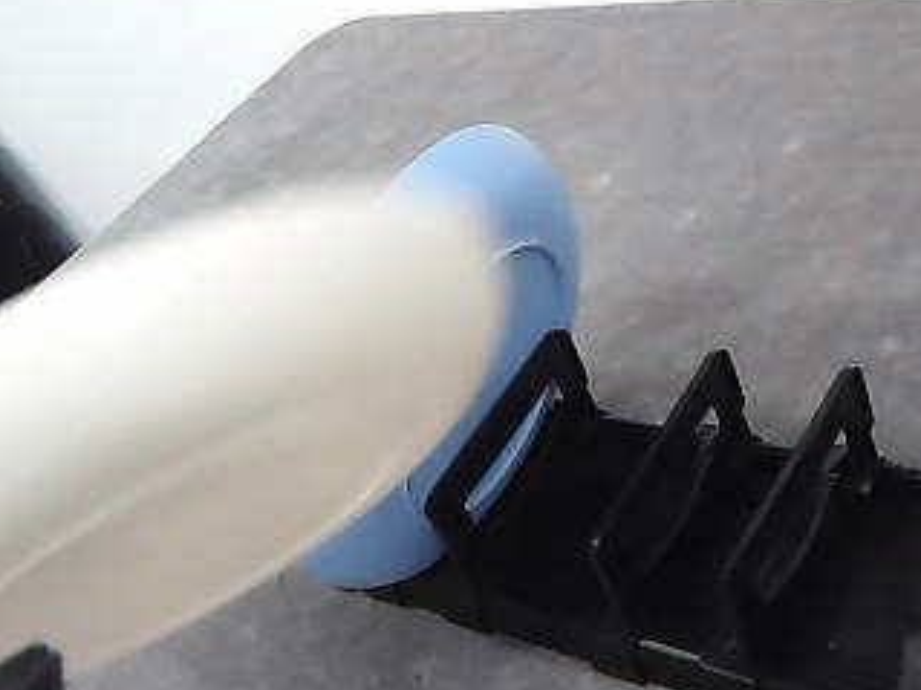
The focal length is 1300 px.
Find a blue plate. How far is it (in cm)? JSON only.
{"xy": [489, 166], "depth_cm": 48.3}
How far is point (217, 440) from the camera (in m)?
0.31
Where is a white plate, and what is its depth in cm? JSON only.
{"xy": [142, 434], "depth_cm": 29.8}
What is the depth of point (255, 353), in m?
0.31
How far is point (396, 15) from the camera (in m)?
1.07
